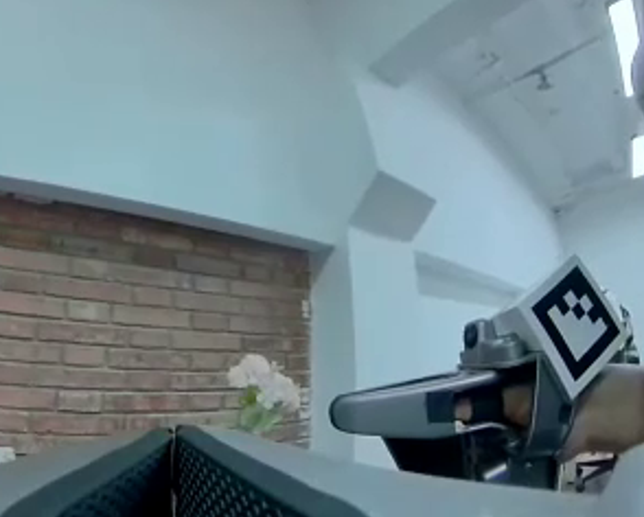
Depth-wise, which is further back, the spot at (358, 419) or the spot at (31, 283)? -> the spot at (31, 283)
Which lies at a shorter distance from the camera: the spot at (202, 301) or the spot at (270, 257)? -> the spot at (202, 301)
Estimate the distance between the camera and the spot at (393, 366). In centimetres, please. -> 121.9 cm
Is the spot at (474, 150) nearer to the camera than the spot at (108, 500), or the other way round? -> the spot at (108, 500)
